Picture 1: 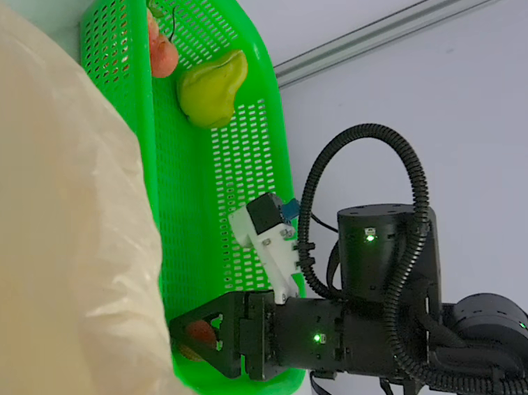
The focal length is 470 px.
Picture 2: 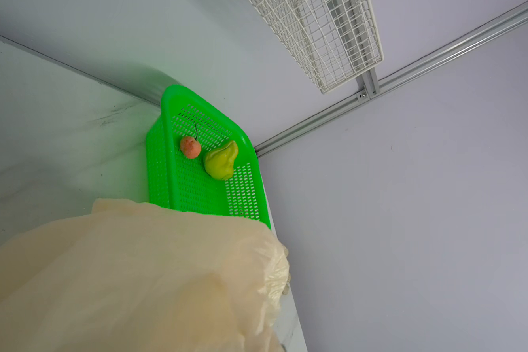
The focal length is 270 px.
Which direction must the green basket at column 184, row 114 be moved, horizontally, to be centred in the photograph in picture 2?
right
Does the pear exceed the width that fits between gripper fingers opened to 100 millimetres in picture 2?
No.
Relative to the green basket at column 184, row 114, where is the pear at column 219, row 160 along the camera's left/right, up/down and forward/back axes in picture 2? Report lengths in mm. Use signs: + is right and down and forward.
(50, 68, 74)
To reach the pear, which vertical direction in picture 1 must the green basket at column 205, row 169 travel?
up
